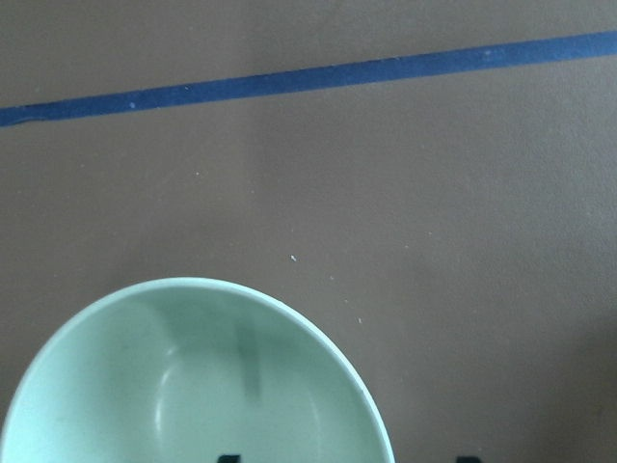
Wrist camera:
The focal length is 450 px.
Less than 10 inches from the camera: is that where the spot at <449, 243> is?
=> Yes.
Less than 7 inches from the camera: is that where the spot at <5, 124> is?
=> No.
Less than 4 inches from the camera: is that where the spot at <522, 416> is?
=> No.
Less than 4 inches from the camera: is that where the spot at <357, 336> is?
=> No.
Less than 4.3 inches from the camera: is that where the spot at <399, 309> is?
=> No.
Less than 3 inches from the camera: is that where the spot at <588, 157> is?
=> No.
